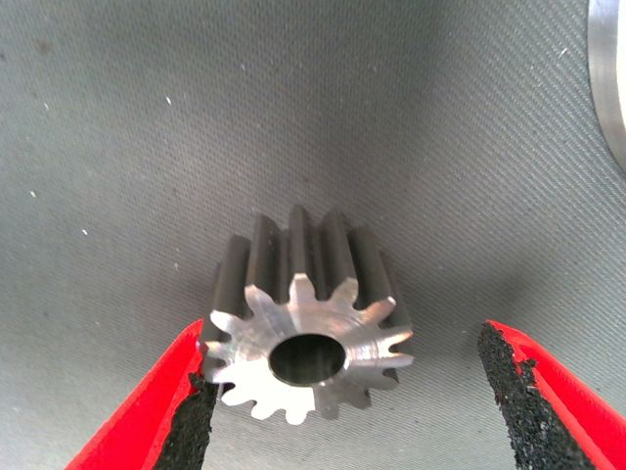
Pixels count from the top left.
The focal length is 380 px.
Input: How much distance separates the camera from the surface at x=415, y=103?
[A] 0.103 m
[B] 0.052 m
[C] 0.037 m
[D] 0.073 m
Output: [D]
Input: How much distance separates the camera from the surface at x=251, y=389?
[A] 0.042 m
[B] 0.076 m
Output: [B]
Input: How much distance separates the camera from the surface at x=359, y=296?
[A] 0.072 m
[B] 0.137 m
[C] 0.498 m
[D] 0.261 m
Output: [A]
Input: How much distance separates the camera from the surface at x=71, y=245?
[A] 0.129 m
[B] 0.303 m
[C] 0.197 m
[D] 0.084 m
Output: [D]
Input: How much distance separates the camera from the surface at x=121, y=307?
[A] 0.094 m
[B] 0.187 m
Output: [A]
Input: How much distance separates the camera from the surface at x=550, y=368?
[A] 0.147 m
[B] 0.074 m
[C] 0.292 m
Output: [B]
